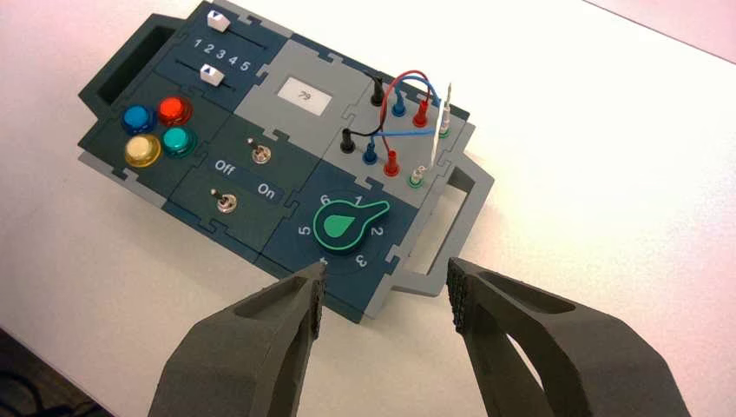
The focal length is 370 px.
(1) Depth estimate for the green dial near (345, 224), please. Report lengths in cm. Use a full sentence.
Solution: Along the camera's viewing axis, the green dial near (345, 224) is 29.4 centimeters out.
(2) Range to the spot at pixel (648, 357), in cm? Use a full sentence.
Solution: The depth of the spot at pixel (648, 357) is 7.2 centimeters.
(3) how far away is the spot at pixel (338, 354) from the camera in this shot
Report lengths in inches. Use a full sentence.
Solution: In camera coordinates, the spot at pixel (338, 354) has a depth of 14.6 inches.
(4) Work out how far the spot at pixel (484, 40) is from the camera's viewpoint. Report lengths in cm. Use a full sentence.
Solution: From the lens, the spot at pixel (484, 40) is about 48.2 centimeters away.
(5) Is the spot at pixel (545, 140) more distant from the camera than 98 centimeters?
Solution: no
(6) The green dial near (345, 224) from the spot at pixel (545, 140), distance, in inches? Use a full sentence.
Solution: The green dial near (345, 224) and the spot at pixel (545, 140) are 11.3 inches apart.
